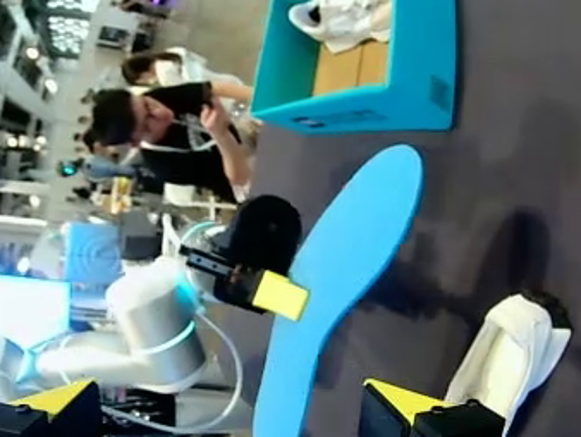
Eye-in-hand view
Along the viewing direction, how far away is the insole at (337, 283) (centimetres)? about 22.9 centimetres
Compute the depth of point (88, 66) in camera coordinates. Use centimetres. about 582.1 centimetres
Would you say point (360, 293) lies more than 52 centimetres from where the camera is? no
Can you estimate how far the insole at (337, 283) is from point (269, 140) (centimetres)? about 72.5 centimetres
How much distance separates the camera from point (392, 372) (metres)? about 0.487 metres
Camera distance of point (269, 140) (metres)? about 0.908 metres
